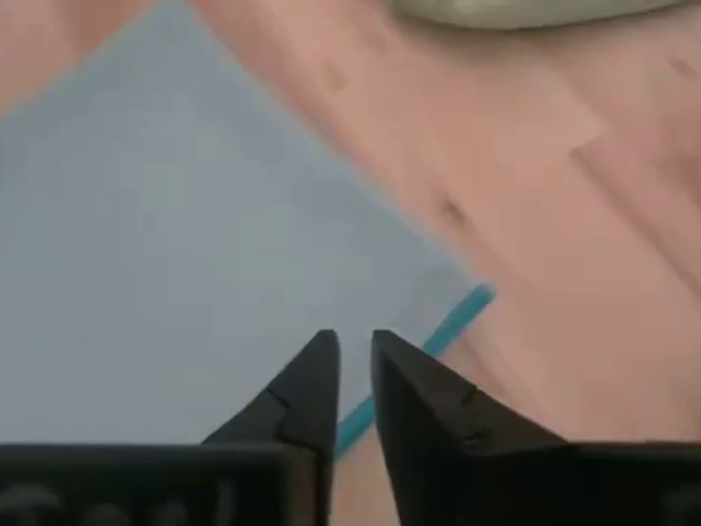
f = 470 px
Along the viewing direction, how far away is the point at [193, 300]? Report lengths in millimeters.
163
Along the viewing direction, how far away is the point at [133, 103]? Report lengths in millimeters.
191
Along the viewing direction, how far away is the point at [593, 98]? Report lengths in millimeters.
200
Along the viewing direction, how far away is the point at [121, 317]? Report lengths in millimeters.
160
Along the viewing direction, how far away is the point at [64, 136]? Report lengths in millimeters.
184
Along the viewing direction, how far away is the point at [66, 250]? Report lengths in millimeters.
167
